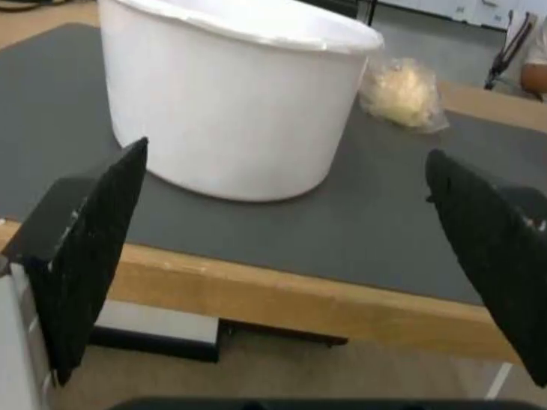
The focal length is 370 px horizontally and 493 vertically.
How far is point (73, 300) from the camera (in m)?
0.085
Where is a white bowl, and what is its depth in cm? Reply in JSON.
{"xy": [227, 77], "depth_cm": 21.7}
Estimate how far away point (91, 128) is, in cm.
30.1
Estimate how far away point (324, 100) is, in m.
0.245
